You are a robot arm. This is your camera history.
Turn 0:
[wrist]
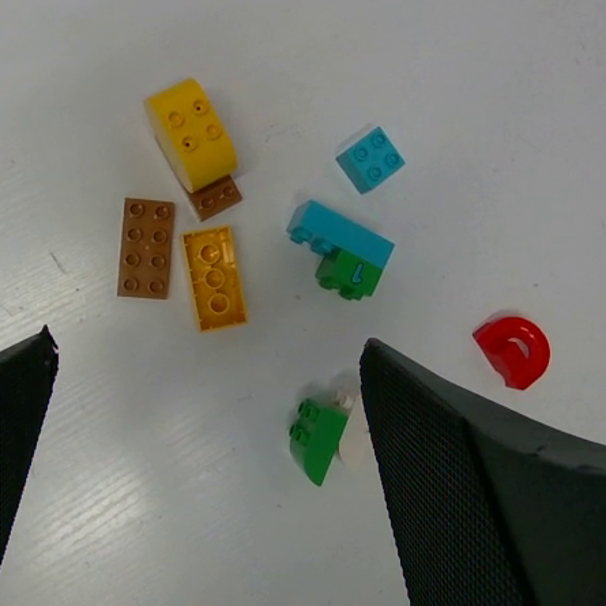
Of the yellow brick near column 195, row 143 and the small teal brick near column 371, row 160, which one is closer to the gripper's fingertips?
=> the yellow brick
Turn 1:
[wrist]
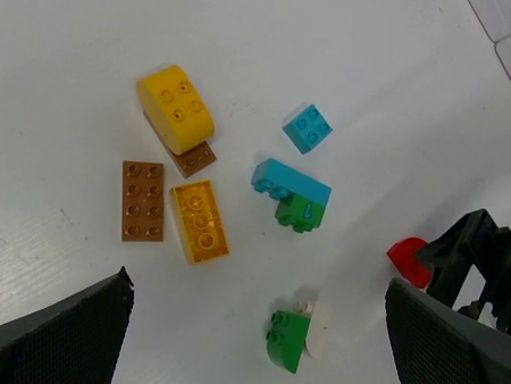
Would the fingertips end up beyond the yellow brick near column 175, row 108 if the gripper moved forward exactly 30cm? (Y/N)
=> Y
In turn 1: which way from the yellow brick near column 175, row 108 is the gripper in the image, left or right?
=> right
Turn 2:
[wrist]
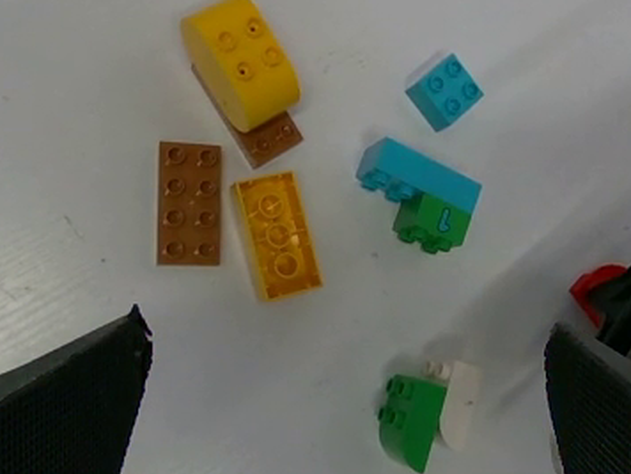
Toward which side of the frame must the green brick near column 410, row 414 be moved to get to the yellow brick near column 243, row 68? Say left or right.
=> left
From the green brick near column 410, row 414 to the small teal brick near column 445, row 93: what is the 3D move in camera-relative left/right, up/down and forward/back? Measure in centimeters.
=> 2.3cm to the right, 17.8cm up, 3.8cm forward
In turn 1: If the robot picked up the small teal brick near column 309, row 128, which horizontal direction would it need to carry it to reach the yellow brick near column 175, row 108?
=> left
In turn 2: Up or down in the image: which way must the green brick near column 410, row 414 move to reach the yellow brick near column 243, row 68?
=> up
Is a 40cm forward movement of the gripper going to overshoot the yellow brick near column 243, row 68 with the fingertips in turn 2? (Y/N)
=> Y
